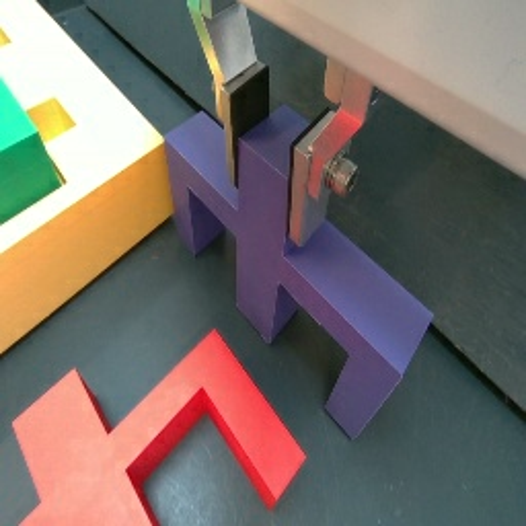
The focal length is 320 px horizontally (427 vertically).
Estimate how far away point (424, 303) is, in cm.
21.2
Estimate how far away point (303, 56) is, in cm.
24.9
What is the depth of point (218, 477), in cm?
16.9
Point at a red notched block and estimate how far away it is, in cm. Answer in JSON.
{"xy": [83, 471], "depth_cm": 13.8}
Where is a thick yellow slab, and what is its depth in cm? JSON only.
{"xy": [109, 159], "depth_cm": 19.3}
